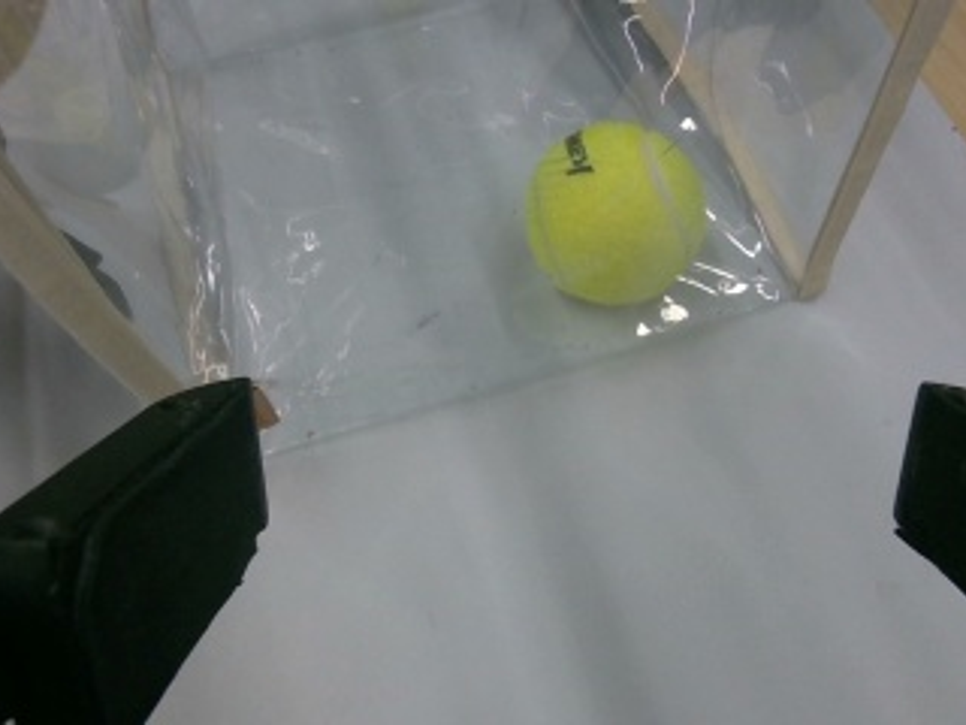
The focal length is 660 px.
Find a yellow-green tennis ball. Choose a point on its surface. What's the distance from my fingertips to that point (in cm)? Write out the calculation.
Where the fingertips would meet: pixel (576, 400), depth: about 11.2 cm
Yellow-green tennis ball: pixel (617, 212), depth: about 22.0 cm
Ahead = object depth - fingertip depth = 22.0 - 11.2 = 10.8 cm
Right of the fingertips: about 2.2 cm
Down from the fingertips: about -5.6 cm
Distance = sqrt(ahead^2 + right^2 + down^2) = sqrt(10.8^2 + 2.2^2 + (-5.6)^2) = 12.4 cm
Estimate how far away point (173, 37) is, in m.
0.32
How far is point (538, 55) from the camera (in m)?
0.33
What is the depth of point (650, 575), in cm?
23.2
